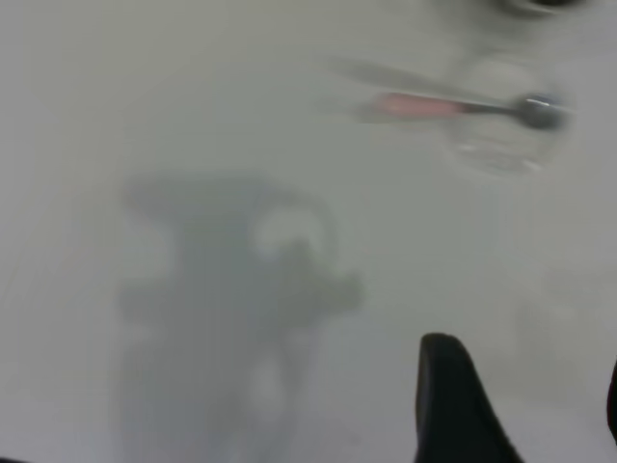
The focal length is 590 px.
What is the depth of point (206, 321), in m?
0.407
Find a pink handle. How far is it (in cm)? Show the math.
Pixel: (399, 105)
Opposite edges: (376, 103), (461, 111)
Apparent size = √((461 - 376)² + (111 - 103)²) = 85 px
Actual size ≈ 6.1 cm
Distance from the camera = focal length · actual size / apparent size = 590 · 6.1 / 85 = 42.3 cm
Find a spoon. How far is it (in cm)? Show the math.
Pixel: (538, 111)
Opposite edges: (377, 110), (564, 112)
Apparent size = √((564 - 377)² + (112 - 110)²) = 187 px
Actual size ≈ 13.6 cm
Distance from the camera = focal length · actual size / apparent size = 590 · 13.6 / 187 = 42.9 cm
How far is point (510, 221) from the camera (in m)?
0.428
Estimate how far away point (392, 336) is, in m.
0.420
